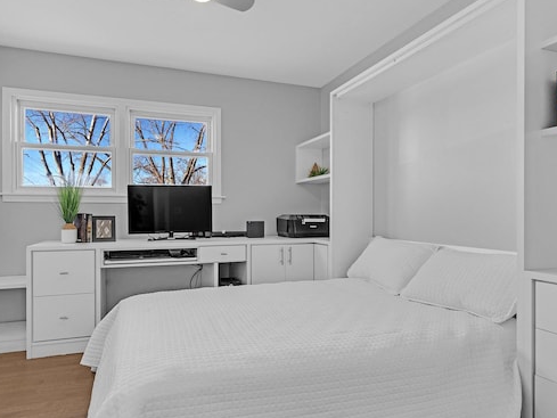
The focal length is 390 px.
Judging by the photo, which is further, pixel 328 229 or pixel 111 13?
pixel 328 229

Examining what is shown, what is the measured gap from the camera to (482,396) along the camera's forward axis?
157 centimetres

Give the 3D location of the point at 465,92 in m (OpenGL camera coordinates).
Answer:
(1.20, 0.75, -2.58)

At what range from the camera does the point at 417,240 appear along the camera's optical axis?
9.76 ft

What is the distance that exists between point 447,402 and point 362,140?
7.51 ft

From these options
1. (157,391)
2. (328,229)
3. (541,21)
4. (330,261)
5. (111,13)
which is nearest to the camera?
(157,391)

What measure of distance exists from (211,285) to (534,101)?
2.67 m

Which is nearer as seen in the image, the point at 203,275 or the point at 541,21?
the point at 541,21

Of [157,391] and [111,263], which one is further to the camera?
[111,263]

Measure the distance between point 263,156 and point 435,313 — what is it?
2657mm

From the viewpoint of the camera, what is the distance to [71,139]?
11.7 feet

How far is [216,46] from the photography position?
3.32m

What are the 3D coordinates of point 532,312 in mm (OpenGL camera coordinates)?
(1052, -432, -1656)

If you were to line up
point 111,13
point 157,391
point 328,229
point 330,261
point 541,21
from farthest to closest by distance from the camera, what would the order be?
point 328,229 → point 330,261 → point 111,13 → point 541,21 → point 157,391

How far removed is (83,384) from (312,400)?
178cm

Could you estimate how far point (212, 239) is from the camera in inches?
140

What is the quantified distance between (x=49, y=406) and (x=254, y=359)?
59.9 inches

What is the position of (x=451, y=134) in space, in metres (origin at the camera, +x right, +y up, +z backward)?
(1.16, 0.50, -2.68)

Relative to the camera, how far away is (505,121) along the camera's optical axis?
231 centimetres

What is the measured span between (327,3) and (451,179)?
4.81 feet

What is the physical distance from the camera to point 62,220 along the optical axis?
341 cm

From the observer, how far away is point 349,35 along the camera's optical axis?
3.19 m

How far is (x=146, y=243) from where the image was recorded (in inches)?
125
